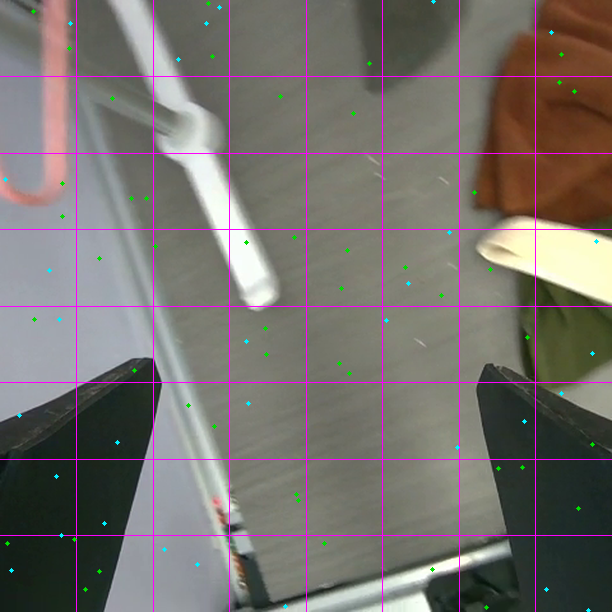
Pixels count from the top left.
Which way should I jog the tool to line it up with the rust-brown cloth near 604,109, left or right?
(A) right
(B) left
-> A
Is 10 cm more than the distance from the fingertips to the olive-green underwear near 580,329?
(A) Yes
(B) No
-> B
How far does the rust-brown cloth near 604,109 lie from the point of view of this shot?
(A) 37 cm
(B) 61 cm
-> A
